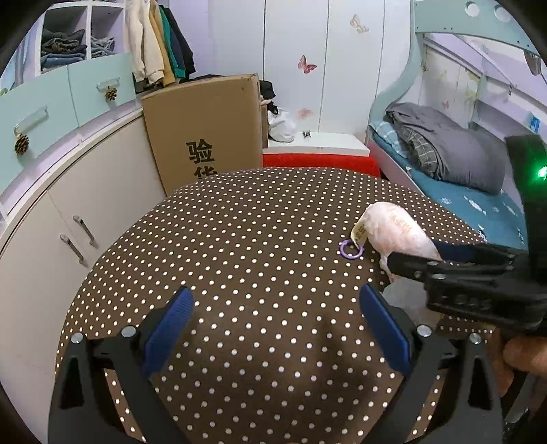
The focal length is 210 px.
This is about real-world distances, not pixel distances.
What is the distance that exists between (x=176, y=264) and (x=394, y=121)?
1.527m

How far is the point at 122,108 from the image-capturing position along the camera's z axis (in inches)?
23.13

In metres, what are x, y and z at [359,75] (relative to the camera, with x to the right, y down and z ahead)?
(0.579, -1.039, 1.072)

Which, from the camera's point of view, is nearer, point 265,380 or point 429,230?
point 265,380

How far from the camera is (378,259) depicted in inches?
7.48

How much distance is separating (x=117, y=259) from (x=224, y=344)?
15.9cm

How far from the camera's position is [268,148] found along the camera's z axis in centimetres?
115.2

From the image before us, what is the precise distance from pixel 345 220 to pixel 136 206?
2.454ft

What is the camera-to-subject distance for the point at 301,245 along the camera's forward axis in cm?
20.6

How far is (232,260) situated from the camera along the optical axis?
193 mm

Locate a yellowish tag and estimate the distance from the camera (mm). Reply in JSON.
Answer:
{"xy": [359, 234], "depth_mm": 199}

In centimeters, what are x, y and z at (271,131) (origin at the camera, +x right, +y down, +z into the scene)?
(-2.0, -58.1, 117.1)

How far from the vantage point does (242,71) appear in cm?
106.2

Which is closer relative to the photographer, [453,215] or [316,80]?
[453,215]

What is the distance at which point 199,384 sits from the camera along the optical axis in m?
0.111

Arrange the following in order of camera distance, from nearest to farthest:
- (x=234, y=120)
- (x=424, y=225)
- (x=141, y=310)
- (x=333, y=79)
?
(x=141, y=310), (x=424, y=225), (x=234, y=120), (x=333, y=79)

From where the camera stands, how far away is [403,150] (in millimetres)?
1049

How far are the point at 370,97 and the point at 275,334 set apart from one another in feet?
5.240

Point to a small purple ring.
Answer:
(350, 248)
